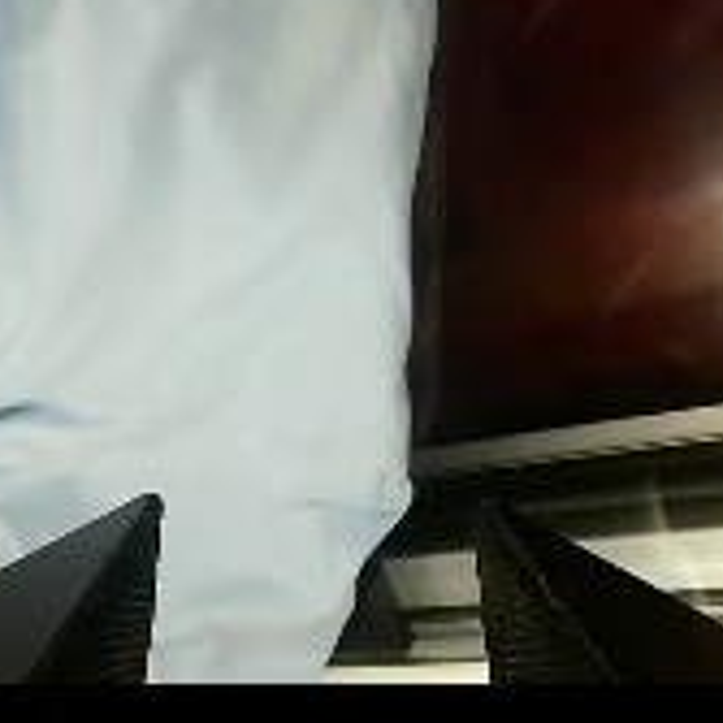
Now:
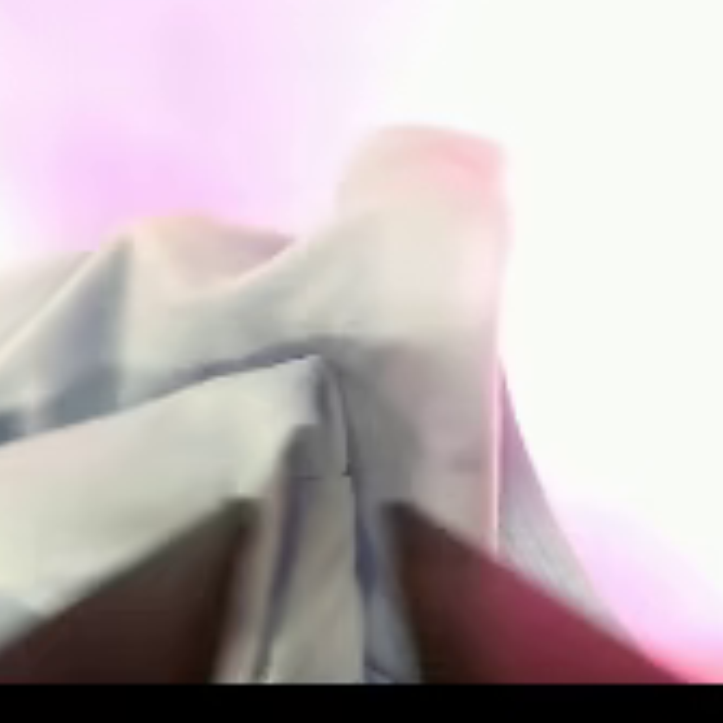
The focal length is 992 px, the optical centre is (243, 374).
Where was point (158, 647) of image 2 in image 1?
on the gripper
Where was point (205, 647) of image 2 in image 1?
on the gripper
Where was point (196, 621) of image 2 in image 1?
on the gripper
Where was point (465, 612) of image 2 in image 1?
on the gripper
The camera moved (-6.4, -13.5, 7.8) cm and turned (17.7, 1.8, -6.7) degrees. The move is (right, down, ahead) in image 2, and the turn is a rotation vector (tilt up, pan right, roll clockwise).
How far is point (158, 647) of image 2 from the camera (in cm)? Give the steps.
In image 1: it moves with the camera, so can't triangulate
Estimated depth ≈ 11.0 cm
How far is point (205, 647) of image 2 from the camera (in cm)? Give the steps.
In image 1: it moves with the camera, so can't triangulate
Estimated depth ≈ 13.1 cm
